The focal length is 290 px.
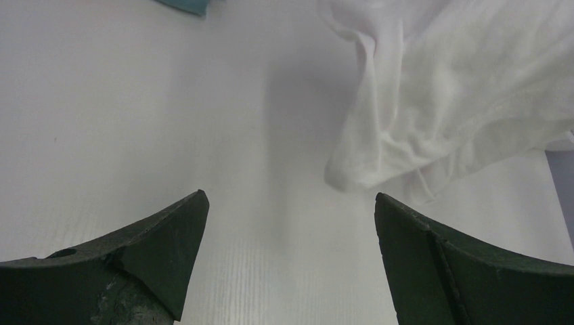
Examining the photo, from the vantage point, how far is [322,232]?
0.33m

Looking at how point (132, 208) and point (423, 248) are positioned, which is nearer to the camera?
point (423, 248)

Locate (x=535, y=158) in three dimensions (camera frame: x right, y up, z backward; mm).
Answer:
(557, 15, -662)

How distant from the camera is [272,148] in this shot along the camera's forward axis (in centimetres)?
32.8

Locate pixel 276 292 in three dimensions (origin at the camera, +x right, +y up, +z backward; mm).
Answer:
(-15, -124, -285)

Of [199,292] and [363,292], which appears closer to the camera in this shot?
[199,292]

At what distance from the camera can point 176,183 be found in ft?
0.88

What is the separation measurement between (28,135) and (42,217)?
0.217ft

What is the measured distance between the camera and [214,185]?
0.28 m

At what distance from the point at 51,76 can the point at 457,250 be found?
31.3cm

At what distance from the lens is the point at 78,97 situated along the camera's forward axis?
24.9 centimetres

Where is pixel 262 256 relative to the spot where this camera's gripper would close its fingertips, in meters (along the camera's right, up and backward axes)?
(-0.028, -0.073, -0.139)

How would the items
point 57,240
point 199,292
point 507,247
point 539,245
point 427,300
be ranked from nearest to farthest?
point 427,300
point 57,240
point 199,292
point 507,247
point 539,245

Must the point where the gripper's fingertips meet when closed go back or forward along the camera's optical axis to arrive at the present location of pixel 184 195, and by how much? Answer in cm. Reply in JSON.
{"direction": "forward", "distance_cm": 12.0}

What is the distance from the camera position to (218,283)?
10.31 inches

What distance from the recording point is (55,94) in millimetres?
241

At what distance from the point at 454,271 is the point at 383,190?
323mm

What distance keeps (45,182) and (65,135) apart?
4.1cm

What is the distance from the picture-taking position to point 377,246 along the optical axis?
36.1cm

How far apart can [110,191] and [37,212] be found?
0.05 meters

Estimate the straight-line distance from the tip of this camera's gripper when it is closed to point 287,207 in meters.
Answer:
0.17

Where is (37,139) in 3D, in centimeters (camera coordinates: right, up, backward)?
(-20.0, 2.0, -22.7)

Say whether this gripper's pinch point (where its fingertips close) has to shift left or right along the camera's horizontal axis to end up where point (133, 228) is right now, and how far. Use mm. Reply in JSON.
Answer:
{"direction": "left", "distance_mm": 51}

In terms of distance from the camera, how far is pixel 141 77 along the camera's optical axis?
0.28 metres

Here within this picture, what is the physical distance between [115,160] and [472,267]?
267 millimetres

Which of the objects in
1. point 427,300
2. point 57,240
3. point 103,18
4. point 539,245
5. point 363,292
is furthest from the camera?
point 539,245

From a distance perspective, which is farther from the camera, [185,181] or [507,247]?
[507,247]
